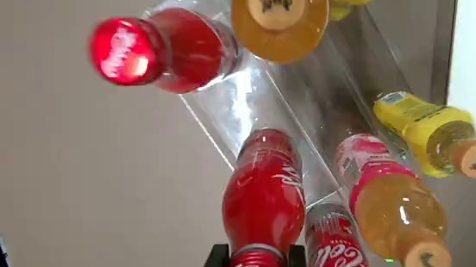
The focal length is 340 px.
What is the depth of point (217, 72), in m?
0.210
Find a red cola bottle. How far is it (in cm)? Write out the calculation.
Pixel: (263, 201)
Edge pixels: (225, 227), (301, 227)
Apparent size = 301 - 225 = 76 px
Real size: about 4.1 cm
Depth = focal length * real size / apparent size = 340 * 4.1 / 76 = 18.3 cm
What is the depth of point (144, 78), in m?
0.133
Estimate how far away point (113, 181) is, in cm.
51.0
